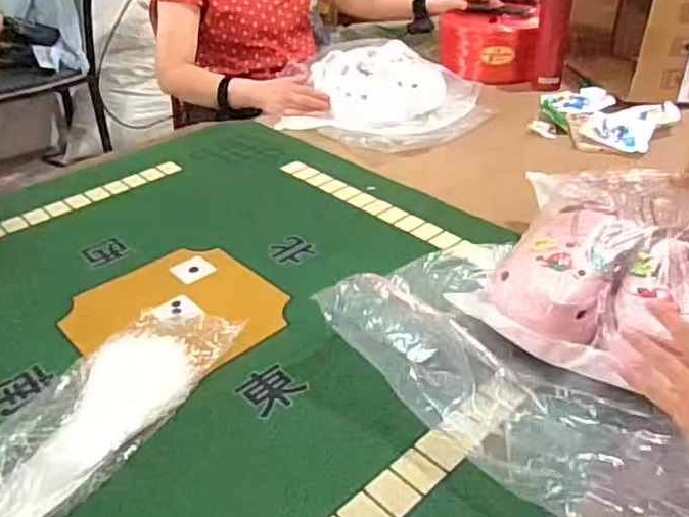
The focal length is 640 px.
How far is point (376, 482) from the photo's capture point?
548mm

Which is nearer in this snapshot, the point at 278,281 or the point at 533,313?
the point at 533,313

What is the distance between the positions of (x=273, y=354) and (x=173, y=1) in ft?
3.271

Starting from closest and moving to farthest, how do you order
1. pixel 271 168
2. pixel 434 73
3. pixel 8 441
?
pixel 8 441
pixel 271 168
pixel 434 73

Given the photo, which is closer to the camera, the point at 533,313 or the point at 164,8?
the point at 533,313

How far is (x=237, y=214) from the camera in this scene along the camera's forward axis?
929mm

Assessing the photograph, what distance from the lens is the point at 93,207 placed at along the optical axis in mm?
936

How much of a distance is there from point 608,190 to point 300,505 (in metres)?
0.512

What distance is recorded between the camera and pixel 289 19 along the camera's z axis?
1.464 meters

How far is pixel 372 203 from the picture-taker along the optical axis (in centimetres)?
93.0

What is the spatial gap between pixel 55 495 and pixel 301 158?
0.667 meters

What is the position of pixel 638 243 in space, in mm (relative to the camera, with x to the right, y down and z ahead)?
(293, -16, 639)

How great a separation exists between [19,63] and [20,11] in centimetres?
24.4

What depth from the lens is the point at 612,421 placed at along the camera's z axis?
0.588 meters

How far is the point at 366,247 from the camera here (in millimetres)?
829

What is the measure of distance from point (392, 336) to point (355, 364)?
7.0 cm

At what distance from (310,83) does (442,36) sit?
400mm

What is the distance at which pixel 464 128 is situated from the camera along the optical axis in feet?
3.850

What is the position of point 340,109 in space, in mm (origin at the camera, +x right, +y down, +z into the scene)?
(-7, -284, 1196)

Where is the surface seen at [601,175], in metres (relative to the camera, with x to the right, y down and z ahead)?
(0.336, -0.110, 0.830)

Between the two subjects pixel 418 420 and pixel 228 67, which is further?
pixel 228 67

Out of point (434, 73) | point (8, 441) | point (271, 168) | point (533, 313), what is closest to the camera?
point (8, 441)

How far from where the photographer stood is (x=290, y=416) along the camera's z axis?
606 millimetres
